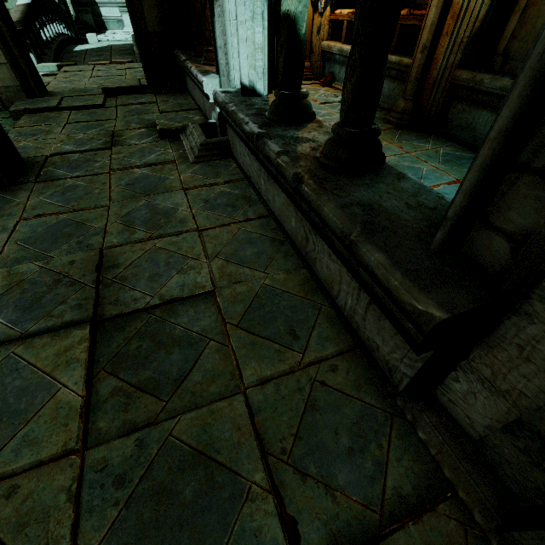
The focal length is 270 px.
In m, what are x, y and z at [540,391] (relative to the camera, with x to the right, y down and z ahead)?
(0.87, 0.39, 0.89)

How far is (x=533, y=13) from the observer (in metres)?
3.41

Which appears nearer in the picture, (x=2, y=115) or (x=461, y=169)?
(x=461, y=169)

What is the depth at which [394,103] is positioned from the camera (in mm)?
5312

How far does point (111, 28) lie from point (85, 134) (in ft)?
71.4

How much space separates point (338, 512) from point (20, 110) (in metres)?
7.47

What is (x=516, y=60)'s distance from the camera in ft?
12.1

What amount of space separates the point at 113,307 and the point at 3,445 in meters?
0.85

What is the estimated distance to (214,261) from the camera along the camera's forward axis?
88.7 inches

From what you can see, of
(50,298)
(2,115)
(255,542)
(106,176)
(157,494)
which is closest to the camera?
(255,542)

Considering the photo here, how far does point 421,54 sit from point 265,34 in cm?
282

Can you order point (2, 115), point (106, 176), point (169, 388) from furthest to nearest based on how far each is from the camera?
point (2, 115)
point (106, 176)
point (169, 388)

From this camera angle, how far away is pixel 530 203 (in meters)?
0.88

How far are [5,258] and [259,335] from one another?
225 cm

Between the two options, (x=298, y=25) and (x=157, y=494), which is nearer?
(x=157, y=494)

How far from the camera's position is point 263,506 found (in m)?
1.14

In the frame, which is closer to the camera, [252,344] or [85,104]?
[252,344]

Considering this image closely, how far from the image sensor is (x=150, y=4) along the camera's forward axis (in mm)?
5410

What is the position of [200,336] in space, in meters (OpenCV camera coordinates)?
(-0.47, 0.42, 1.77)

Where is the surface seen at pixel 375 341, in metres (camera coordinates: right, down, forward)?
(0.58, 0.39, 1.52)

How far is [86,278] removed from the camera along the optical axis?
206 cm

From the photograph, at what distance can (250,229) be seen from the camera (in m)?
2.57

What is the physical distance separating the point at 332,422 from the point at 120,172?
11.8 feet
